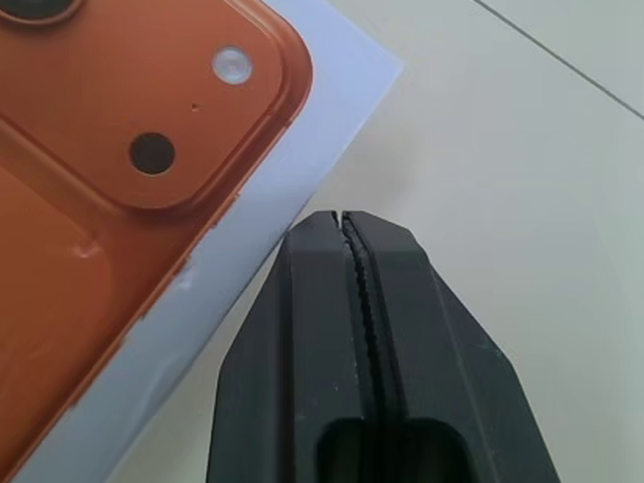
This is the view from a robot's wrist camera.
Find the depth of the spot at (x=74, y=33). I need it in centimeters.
9.5cm.

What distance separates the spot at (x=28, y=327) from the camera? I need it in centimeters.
8.4cm.

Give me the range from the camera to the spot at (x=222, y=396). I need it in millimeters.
65mm.

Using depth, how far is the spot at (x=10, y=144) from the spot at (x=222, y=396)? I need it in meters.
0.054m.

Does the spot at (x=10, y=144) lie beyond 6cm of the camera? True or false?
True.

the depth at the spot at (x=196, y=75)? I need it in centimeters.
9.9cm.

